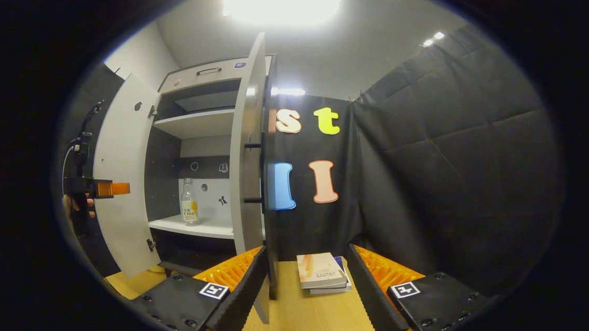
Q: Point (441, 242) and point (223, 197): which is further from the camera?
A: Point (223, 197) is more distant.
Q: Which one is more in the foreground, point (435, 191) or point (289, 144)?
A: Going with point (435, 191).
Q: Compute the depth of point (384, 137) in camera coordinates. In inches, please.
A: 36.2 inches, roughly.
